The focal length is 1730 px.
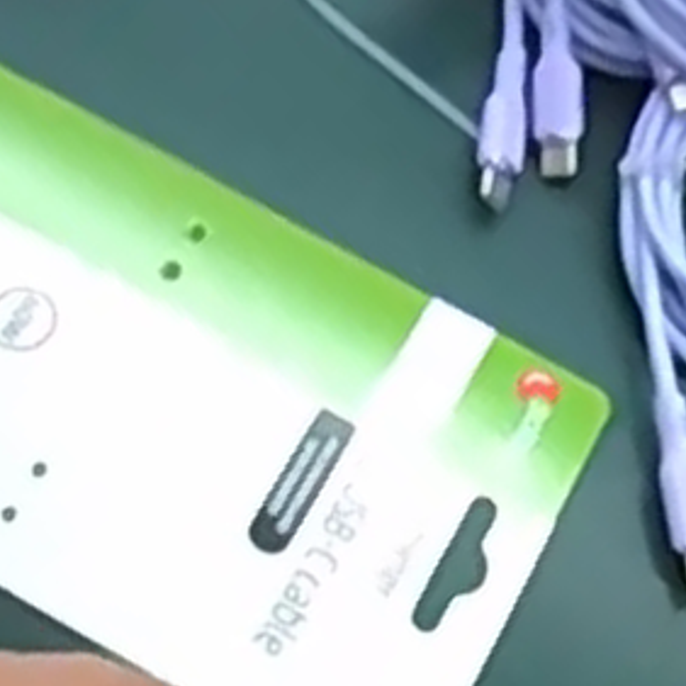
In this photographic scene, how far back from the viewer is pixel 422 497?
14.08 inches

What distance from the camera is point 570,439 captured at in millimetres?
366

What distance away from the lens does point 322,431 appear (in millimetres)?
361

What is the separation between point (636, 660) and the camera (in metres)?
0.35

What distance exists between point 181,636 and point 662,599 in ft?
0.32

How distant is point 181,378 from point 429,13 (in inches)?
4.75

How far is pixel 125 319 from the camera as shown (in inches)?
14.49

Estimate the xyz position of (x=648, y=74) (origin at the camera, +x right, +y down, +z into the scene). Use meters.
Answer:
(0.069, -0.061, 0.390)

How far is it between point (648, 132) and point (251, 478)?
117 millimetres

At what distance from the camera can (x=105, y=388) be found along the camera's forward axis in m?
0.36

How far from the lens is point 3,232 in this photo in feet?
1.22

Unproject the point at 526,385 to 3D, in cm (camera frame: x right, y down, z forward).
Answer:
(3.9, 0.9, 36.9)

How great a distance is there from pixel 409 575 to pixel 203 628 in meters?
0.04

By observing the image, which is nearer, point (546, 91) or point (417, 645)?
point (417, 645)

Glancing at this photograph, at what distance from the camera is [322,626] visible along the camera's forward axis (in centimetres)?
34.6

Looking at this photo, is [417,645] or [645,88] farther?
[645,88]

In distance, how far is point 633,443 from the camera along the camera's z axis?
0.37 meters

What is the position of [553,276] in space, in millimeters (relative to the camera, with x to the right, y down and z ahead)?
(47, -15, 390)

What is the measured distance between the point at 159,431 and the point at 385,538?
5.2 cm

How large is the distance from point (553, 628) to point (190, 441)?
8.3cm

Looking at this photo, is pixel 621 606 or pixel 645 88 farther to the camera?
pixel 645 88
